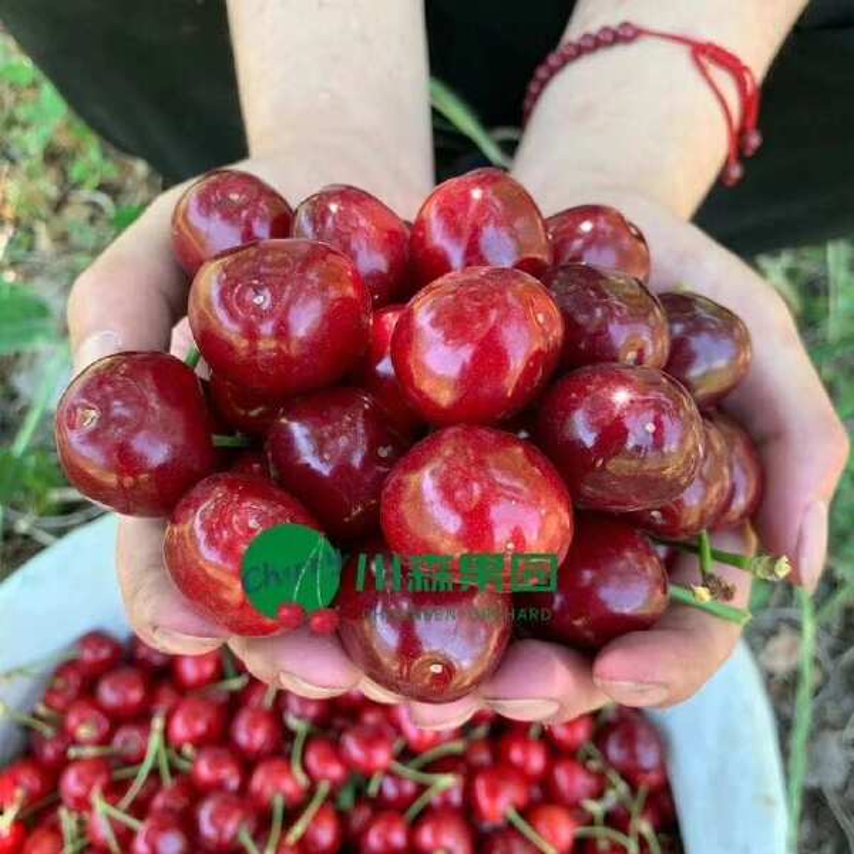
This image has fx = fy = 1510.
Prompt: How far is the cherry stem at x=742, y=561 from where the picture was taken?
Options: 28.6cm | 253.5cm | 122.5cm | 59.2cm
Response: 28.6cm

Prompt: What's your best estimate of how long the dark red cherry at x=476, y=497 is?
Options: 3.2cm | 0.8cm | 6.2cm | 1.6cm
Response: 3.2cm

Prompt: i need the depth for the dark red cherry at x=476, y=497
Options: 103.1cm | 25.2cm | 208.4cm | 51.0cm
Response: 25.2cm

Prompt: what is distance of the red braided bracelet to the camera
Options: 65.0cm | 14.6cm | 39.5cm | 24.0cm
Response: 39.5cm

